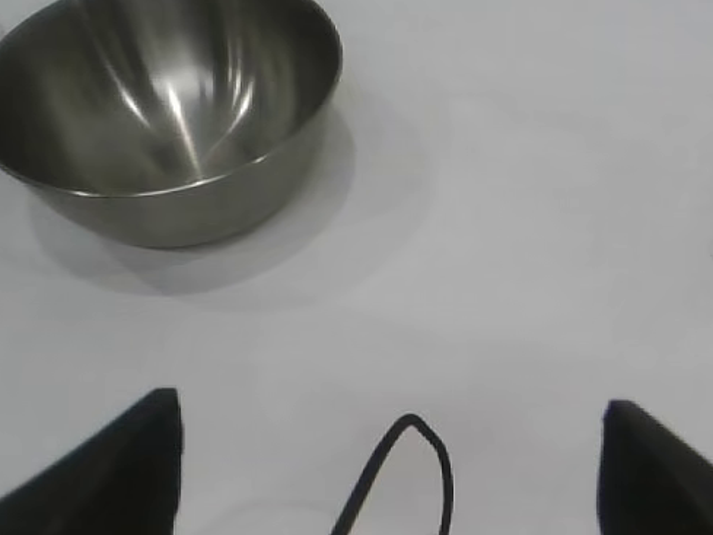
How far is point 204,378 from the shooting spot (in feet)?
1.348

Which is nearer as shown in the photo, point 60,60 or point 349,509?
point 349,509

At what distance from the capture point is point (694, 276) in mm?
440

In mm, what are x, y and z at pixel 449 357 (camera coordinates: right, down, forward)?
(52, 50, 412)

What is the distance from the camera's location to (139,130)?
523mm

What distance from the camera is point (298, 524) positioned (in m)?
0.357

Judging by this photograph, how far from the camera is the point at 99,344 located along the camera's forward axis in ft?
1.403

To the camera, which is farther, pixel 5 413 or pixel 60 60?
pixel 60 60

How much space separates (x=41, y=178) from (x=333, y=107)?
0.207m

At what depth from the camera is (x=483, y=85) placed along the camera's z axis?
0.567 m

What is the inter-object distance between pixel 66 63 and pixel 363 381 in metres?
0.286

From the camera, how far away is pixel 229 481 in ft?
1.222

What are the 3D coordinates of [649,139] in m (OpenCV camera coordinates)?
(0.207, -0.091, 0.519)

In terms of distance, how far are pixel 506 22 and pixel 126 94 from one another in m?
0.312

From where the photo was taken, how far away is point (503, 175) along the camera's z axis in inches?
19.79

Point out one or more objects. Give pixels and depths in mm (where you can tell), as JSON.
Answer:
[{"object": "thin black cable", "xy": [446, 489]}, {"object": "rice container", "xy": [153, 94], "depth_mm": 530}]

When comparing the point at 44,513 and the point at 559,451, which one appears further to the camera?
the point at 559,451

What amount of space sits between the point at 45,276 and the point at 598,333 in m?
0.326
